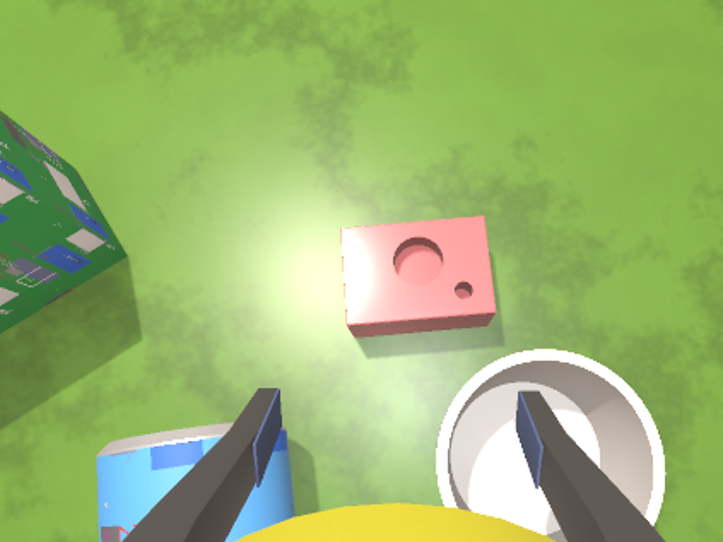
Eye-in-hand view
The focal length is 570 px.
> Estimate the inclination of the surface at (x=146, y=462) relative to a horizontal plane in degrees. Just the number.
7
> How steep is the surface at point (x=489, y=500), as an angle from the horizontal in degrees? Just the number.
0
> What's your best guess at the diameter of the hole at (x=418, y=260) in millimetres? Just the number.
23
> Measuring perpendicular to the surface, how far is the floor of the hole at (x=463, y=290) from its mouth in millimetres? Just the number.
14
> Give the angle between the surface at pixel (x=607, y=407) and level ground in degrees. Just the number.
86
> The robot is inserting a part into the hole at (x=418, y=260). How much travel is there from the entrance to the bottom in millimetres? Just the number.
12
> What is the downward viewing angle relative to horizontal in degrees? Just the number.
73
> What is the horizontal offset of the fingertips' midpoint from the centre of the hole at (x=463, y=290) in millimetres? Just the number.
62
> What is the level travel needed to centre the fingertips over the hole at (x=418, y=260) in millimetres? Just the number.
71
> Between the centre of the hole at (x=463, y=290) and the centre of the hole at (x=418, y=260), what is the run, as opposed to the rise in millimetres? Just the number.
25
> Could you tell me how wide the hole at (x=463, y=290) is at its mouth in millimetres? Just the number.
8
